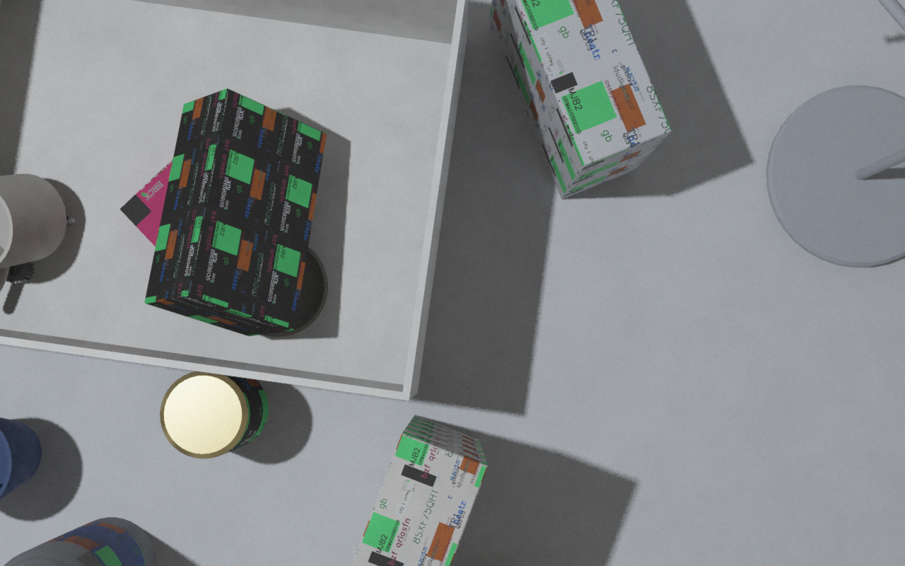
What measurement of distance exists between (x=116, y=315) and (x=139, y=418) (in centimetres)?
8.8

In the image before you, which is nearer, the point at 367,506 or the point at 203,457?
the point at 203,457

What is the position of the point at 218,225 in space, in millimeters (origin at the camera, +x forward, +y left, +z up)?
(1008, 175, 43)

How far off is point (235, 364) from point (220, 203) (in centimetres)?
12.6

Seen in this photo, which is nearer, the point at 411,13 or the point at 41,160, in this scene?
the point at 411,13

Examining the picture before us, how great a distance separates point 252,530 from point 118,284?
0.770 feet

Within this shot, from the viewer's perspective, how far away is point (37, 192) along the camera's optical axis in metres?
1.074

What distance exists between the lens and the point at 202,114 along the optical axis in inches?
41.04

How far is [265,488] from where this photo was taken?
1.127m

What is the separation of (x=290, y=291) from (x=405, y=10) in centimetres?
23.6

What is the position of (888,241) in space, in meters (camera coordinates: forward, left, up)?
(1.124, -0.362, 0.034)

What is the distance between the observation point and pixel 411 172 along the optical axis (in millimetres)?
1139

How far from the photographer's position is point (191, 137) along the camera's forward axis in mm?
1044

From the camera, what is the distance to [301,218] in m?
1.064

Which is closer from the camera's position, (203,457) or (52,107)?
(203,457)

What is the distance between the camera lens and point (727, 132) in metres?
1.143

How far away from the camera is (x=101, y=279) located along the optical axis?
1133 mm
